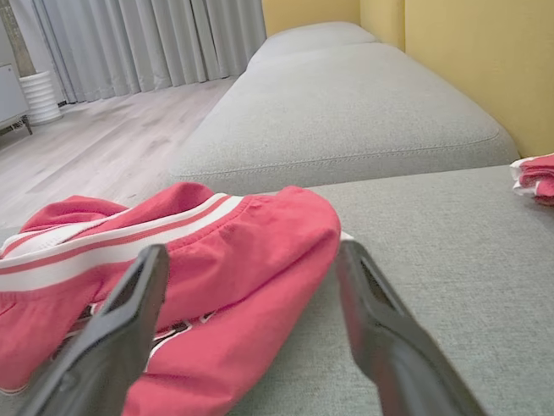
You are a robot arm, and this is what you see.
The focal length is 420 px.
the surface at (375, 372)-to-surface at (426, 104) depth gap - 62.1 cm
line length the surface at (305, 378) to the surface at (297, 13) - 280.0 cm
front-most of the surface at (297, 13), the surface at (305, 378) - the surface at (305, 378)
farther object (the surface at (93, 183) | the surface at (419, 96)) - the surface at (93, 183)
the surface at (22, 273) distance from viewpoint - 19.4 cm
